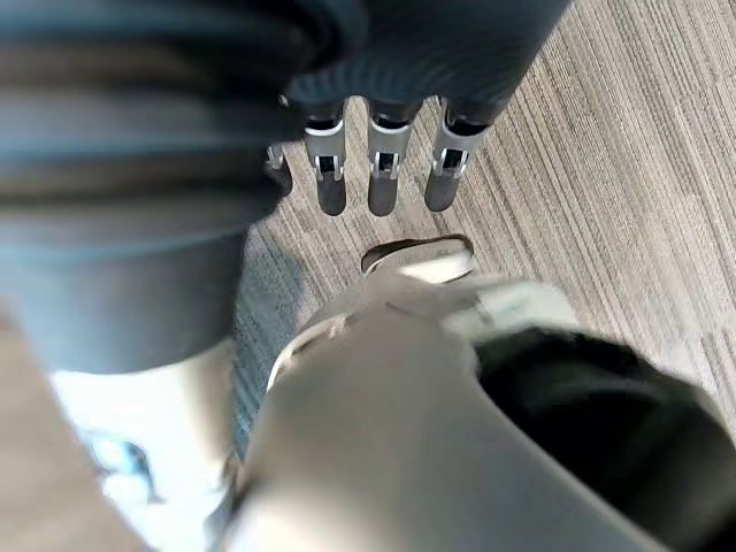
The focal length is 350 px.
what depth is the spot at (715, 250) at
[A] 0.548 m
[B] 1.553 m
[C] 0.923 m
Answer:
[A] 0.548 m
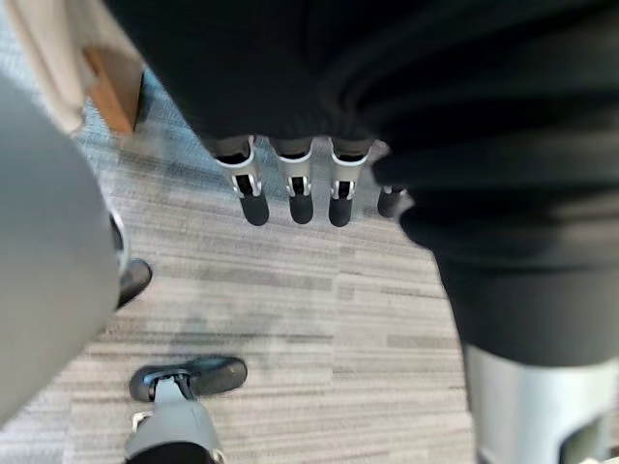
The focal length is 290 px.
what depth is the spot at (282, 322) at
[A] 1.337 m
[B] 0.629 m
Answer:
[B] 0.629 m
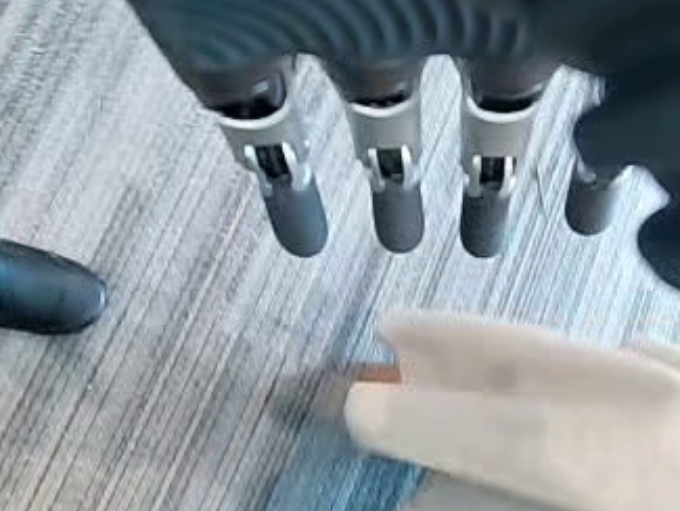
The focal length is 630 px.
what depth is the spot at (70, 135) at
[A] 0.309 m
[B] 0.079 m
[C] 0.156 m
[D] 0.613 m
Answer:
[D] 0.613 m
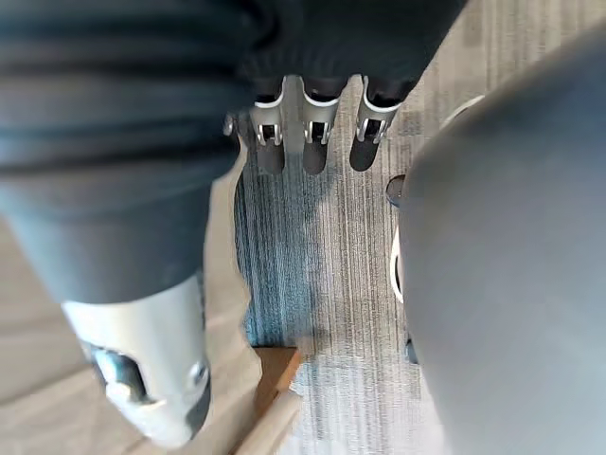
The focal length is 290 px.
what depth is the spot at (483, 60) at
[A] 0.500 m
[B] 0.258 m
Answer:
[A] 0.500 m
